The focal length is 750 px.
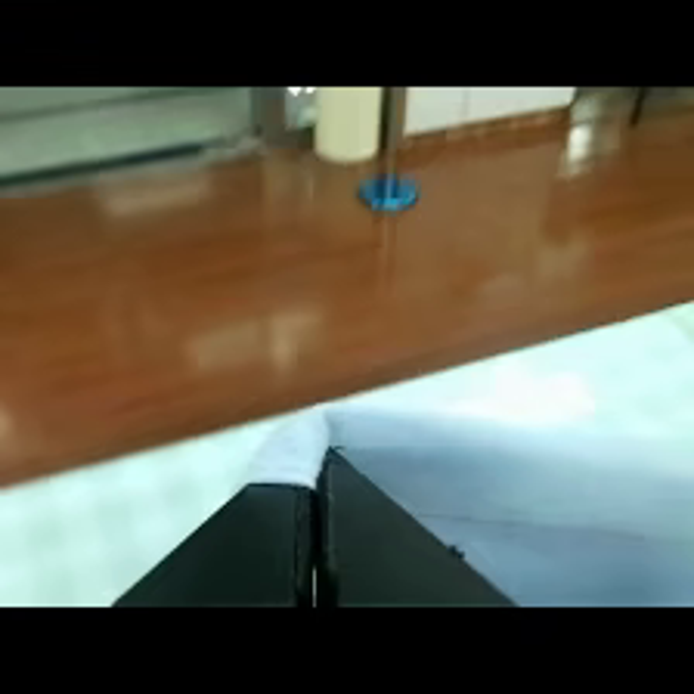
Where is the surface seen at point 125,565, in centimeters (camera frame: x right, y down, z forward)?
(-20.6, 21.5, 77.3)

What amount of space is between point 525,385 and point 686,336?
0.881ft

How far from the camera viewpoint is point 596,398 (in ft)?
3.147

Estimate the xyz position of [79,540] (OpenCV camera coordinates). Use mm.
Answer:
(-260, 193, 791)

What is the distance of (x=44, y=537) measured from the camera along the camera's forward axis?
0.795 meters

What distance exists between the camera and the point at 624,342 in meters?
1.038

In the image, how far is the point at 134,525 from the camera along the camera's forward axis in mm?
807

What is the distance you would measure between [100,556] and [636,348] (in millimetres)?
745

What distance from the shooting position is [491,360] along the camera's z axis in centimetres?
100.8

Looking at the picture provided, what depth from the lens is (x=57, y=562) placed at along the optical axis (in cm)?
77.4

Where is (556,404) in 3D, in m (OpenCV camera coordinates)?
(0.297, 0.058, 0.949)

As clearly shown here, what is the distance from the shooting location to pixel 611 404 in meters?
0.951

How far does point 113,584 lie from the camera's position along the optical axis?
0.757 metres

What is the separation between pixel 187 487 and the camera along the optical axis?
2.777 feet

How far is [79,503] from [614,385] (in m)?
0.682
